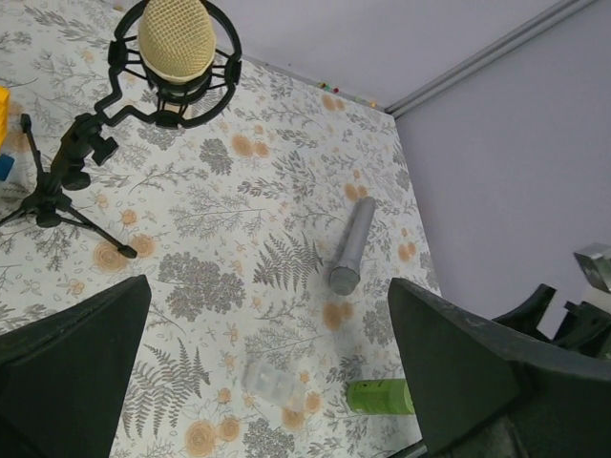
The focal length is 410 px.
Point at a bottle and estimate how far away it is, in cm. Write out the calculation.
Pixel: (375, 396)
Opposite edges: (380, 380), (380, 413)
Size in pixels = 413 - 380 = 33 px
Physical size: about 4.7 cm
Distance from the camera = focal length * physical size / size in pixels = 410 * 4.7 / 33 = 58.4 cm
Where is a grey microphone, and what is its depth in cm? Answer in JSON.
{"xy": [345, 277], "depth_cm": 67.5}
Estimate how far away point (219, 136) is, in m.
0.64
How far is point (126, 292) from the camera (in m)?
0.13
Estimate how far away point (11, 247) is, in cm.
41.5
